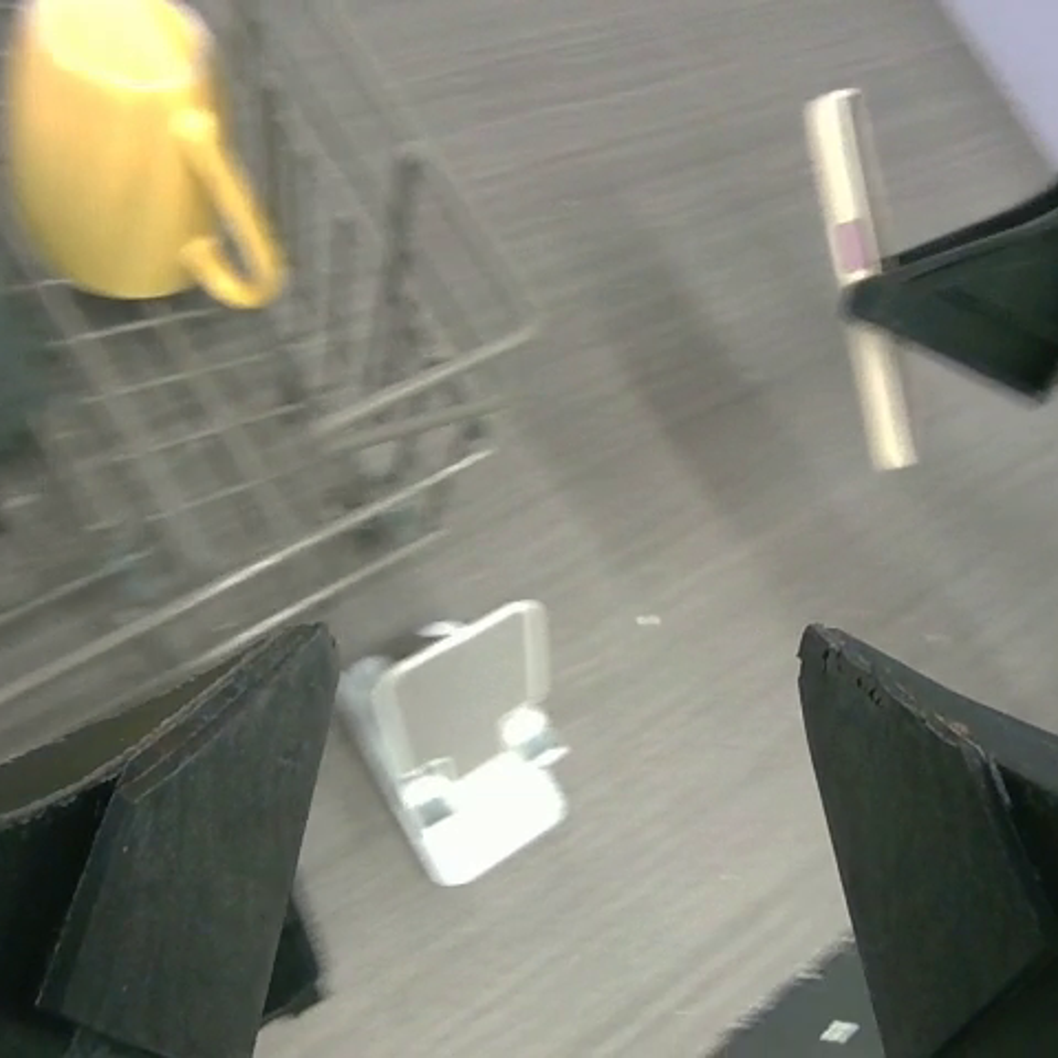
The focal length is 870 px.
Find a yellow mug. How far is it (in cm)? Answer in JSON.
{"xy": [128, 181], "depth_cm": 32.1}
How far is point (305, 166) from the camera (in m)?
0.48
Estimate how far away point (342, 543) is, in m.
0.42
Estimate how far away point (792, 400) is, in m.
0.53
